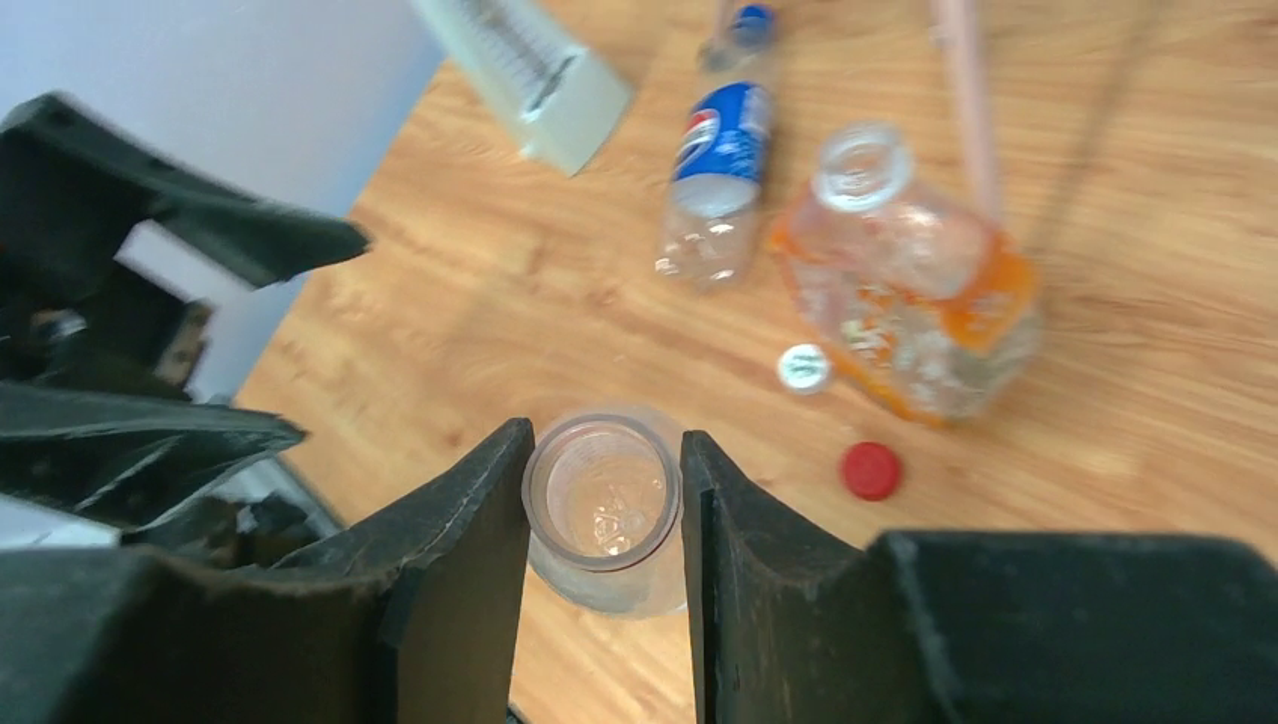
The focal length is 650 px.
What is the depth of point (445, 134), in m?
0.71
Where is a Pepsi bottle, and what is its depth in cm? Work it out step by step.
Location: (712, 207)
Edge pixels: (683, 137), (766, 152)
Size in pixels = √((766 - 683)² + (152 - 137)²) = 84 px
Actual size ≈ 6.0 cm
Depth = focal length × actual size / size in pixels = 650 × 6.0 / 84 = 46.4 cm
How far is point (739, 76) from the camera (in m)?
0.49
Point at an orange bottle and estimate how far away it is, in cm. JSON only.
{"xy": [912, 279], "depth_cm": 24.1}
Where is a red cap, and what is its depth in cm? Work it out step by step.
Location: (871, 463)
Edge pixels: (871, 442), (871, 500)
Size in pixels = 500 - 442 = 58 px
Actual size ≈ 3.1 cm
Depth = focal length × actual size / size in pixels = 650 × 3.1 / 58 = 34.7 cm
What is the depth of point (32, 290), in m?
0.23
